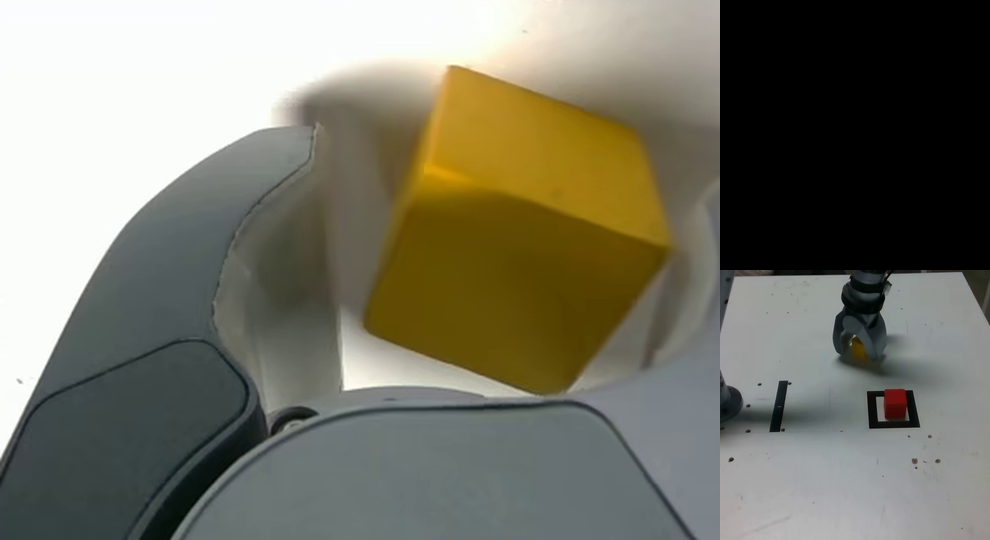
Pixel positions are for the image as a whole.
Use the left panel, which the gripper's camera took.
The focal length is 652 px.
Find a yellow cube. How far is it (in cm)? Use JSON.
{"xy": [521, 234], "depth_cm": 10.2}
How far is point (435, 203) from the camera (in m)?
0.103
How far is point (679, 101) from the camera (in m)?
0.125
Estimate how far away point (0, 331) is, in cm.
22.7
